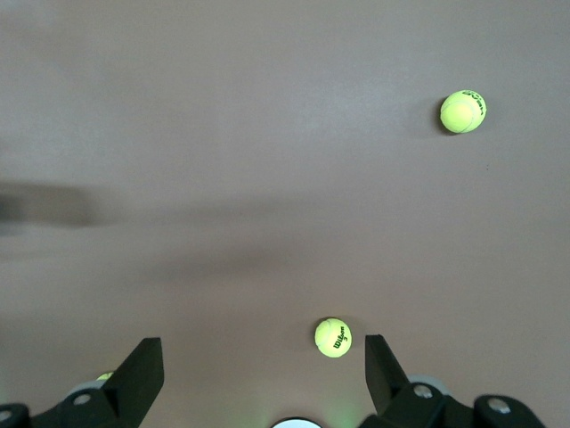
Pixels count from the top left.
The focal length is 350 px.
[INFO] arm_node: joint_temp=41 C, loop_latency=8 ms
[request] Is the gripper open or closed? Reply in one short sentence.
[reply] The gripper is open.
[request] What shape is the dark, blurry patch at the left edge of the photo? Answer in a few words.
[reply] Roughly a horizontal rectangle
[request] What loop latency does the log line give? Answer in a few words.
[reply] 8 ms
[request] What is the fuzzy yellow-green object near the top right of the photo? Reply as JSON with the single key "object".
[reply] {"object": "tennis ball"}
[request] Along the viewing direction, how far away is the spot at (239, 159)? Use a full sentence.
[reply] Measured from the camera, the spot at (239, 159) is 61.6 centimetres away.
